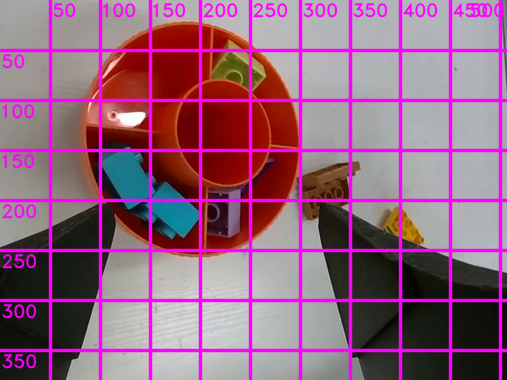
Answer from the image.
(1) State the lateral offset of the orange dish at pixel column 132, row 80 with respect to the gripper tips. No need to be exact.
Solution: Best guess: 3 inches to the left.
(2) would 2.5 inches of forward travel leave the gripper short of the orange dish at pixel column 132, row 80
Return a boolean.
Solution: true
